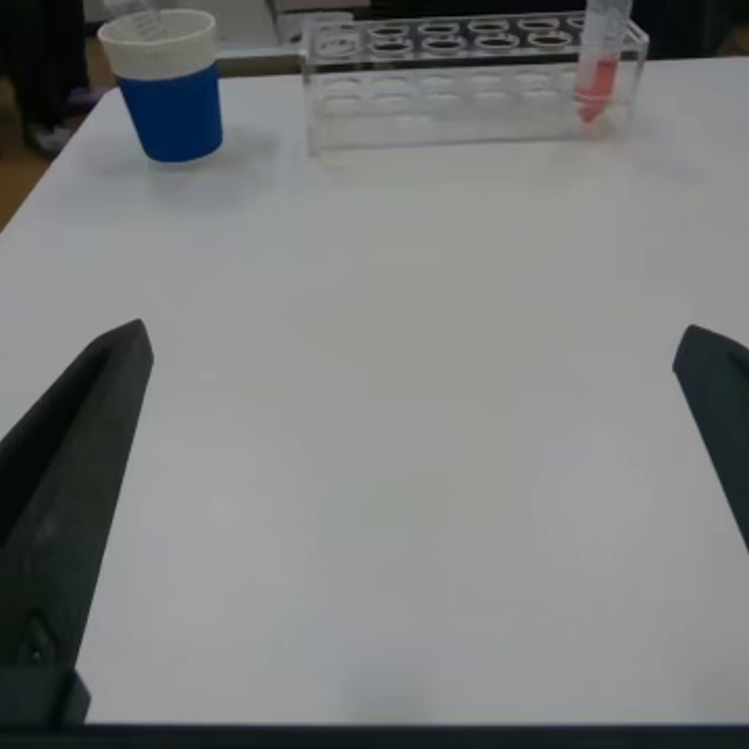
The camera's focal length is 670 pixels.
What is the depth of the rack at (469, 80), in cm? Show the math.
Actual size ≈ 23.6 cm
Edge pixels: (307, 87), (637, 75)
Size in the image = √((637 - 307)² + (87 - 75)²) = 330 px
Depth = focal length · actual size / size in the image = 670 · 23.6 / 330 = 47.9 cm
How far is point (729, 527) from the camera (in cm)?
25.3
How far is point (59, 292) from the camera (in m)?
0.384
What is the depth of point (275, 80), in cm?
60.8
